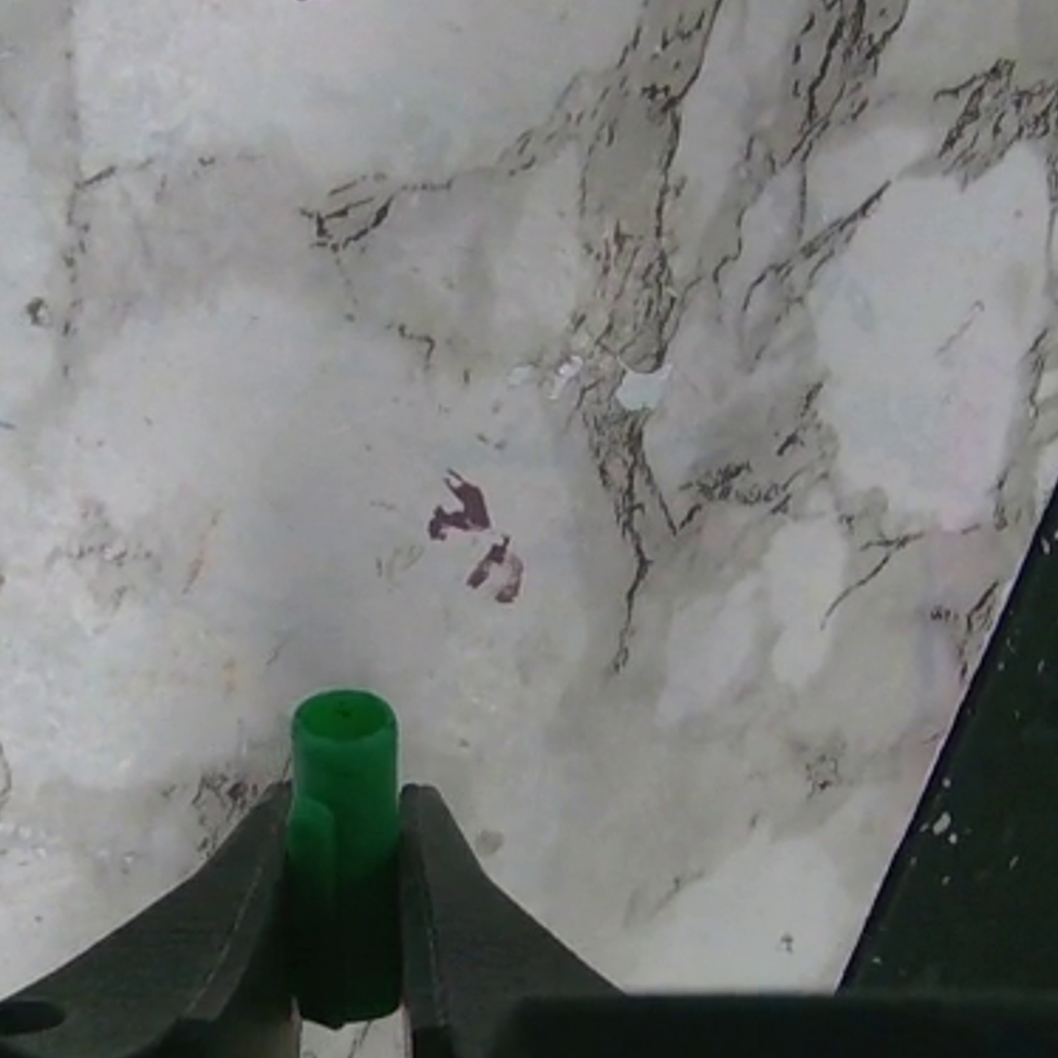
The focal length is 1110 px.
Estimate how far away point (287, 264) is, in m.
0.161
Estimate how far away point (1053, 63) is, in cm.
16.8
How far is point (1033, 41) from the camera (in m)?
0.167
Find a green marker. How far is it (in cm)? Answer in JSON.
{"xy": [343, 813], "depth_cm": 11.3}
